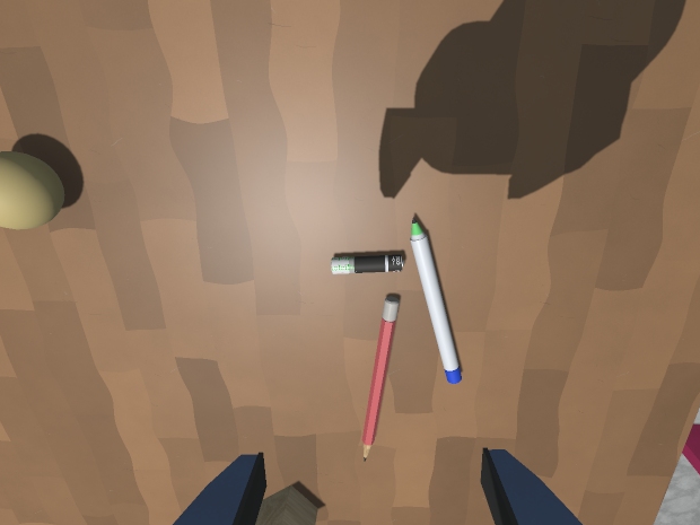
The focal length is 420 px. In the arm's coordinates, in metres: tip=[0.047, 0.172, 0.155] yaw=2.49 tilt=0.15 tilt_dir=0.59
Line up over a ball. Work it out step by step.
Ball: at (14, 190)
Where the gripper would land: (381, 263)
Error right in the picture ≈ -0.190 m
Error up in the picture ≈ 0.053 m
Picture right, in the arm's axes = (cos(yaw), sin(yaw)) = (cos(2.49), sin(2.49)) = (-0.795, 0.606)
Picture up, in the arm's axes = (-sin(yaw), cos(yaw)) = (-0.606, -0.795)
Move = error right × picture right + error up × picture up = -0.190 × (-0.795, 0.606) + 0.053 × (-0.606, -0.795) = (0.119, -0.157) m
Goal = tip + move = (0.047, 0.172) + (0.119, -0.157) = (0.166, 0.015) m
Distance to move = √(0.119² + (-0.157)²) = 0.197 m
Lined up already (within 0.02 m)? 0.197 ≥ 0.02, so no
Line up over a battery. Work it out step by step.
Battery: at (367, 264)
Where the gripper would land: (381, 263)
Error right in the picture ≈ -0.009 m
Error up in the picture ≈ -0.002 m
Picture right, in the arm's axes = (cos(yaw), sin(yaw)) = (cos(2.49), sin(2.49)) = (-0.795, 0.606)
Picture up, in the arm's axes = (-sin(yaw), cos(yaw)) = (-0.606, -0.795)
Move = error right × picture right + error up × picture up = -0.009 × (-0.795, 0.606) + (-0.002) × (-0.606, -0.795) = (0.008, -0.004) m
Goal = tip + move = (0.047, 0.172) + (0.008, -0.004) = (0.055, 0.168) m
Distance to move = √(0.008² + (-0.004)²) = 0.009 m
Lined up already (within 0.02 m)? 0.009 < 0.02, so yes
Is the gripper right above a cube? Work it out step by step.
Cube: at (286, 518)
Where the gripper would land: (381, 263)
Error right in the picture ≈ -0.076 m
Error up in the picture ≈ -0.212 m
Picture right, in the arm's axes = (cos(yaw), sin(yaw)) = (cos(2.49), sin(2.49)) = (-0.795, 0.606)
Picture up, in the arm's axes = (-sin(yaw), cos(yaw)) = (-0.606, -0.795)
Move = error right × picture right + error up × picture up = -0.076 × (-0.795, 0.606) + (-0.212) × (-0.606, -0.795) = (0.189, 0.122) m
Goal = tip + move = (0.047, 0.172) + (0.189, 0.122) = (0.236, 0.294) m
Distance to move = √(0.189² + 0.122²) = 0.225 m
Lined up (within 0.02 m)? 0.225 ≥ 0.02, so no
